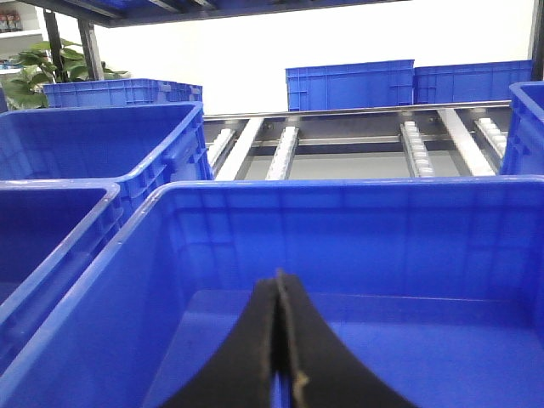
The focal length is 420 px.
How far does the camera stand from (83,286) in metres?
0.346

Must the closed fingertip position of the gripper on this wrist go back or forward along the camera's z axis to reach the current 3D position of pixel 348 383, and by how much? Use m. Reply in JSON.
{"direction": "back", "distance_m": 0.050}

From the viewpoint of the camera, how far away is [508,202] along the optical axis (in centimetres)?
43.2

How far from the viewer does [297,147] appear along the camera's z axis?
3.706 ft

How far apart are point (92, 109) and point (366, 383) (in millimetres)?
857

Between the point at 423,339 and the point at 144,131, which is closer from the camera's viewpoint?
the point at 423,339

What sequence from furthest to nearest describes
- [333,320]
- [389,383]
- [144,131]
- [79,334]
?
[144,131], [333,320], [389,383], [79,334]

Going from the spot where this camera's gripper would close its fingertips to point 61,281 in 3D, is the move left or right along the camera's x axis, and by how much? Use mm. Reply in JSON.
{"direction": "left", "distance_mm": 193}

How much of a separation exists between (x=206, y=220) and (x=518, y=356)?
0.361m

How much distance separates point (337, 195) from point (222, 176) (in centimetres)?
43.2

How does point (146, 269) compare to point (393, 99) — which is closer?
point (146, 269)

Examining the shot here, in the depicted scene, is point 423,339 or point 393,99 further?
point 393,99

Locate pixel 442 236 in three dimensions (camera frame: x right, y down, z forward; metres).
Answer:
(0.190, 0.047, 0.463)

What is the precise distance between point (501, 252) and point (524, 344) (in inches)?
3.77

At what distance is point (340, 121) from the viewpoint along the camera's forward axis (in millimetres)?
1113

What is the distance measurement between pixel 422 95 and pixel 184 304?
149.4cm

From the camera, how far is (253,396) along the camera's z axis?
64 millimetres

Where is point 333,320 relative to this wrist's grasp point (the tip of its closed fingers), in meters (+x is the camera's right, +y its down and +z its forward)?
(0.073, 0.116, 0.378)

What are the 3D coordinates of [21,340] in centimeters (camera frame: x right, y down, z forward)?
(-19.9, 11.8, 34.0)

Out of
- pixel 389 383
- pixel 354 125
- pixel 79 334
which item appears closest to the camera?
pixel 79 334

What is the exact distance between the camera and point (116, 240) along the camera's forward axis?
0.400 meters

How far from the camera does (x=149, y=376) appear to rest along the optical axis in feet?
1.433

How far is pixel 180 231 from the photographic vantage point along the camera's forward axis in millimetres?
508

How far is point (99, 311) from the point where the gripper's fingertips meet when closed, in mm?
288

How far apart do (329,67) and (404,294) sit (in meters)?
1.092

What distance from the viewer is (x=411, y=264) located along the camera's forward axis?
48.7 cm

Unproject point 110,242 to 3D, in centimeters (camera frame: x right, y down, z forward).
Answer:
(-15.0, 4.6, 39.8)
